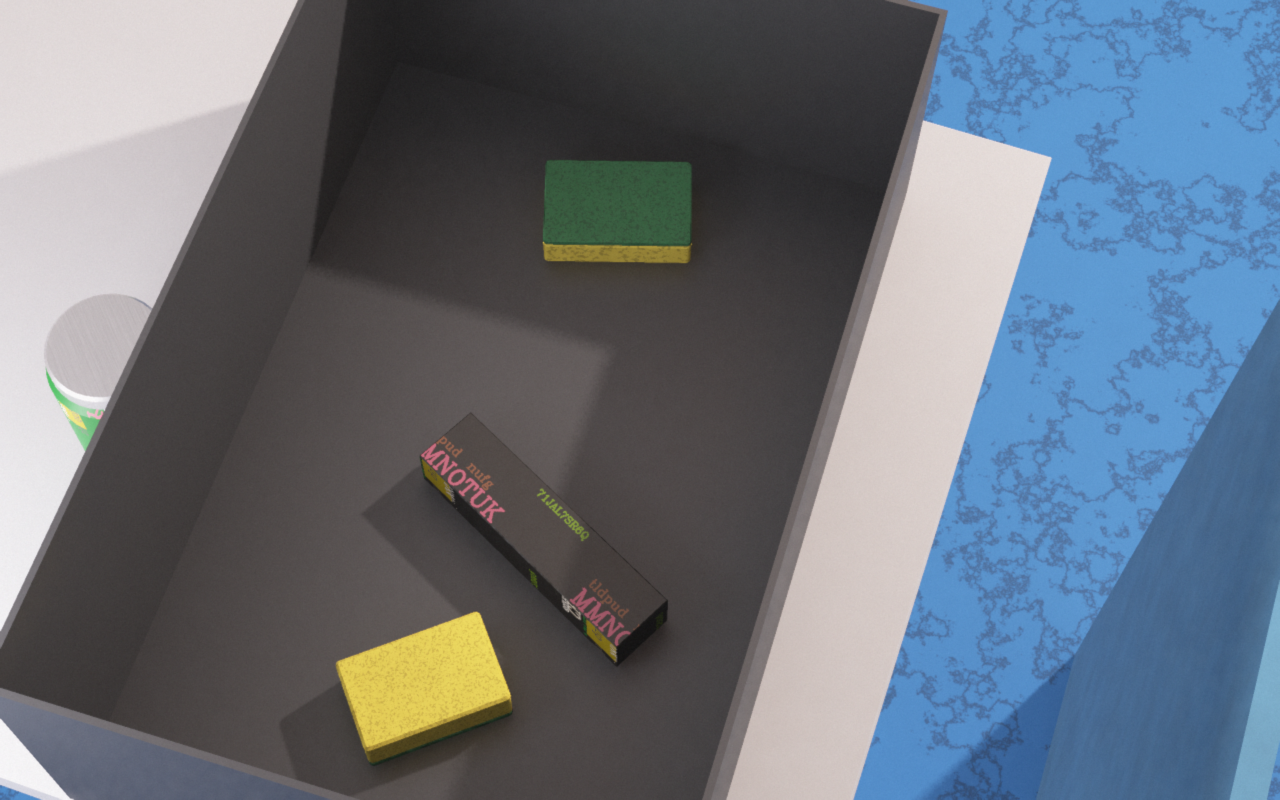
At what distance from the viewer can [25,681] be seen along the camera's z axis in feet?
3.935

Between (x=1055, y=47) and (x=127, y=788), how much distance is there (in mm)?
1853

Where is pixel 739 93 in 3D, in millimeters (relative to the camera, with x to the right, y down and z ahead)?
(71, -217, 1489)

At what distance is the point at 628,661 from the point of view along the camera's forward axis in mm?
1378

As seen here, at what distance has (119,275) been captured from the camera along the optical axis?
150.7 centimetres

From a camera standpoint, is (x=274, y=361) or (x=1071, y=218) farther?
(x=1071, y=218)

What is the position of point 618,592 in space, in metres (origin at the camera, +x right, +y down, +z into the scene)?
(-0.014, 0.125, 1.358)

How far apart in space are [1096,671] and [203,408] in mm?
1074

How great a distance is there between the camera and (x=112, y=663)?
4.377 feet

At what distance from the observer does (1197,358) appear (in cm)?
254.5

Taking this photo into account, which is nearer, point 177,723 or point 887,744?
point 177,723

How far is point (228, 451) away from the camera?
1443 mm

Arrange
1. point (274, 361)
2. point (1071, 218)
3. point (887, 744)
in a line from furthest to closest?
point (1071, 218) > point (887, 744) > point (274, 361)

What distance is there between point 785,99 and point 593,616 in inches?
15.59

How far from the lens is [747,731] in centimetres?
136.0

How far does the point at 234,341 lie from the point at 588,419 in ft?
0.811

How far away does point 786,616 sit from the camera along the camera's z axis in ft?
4.579
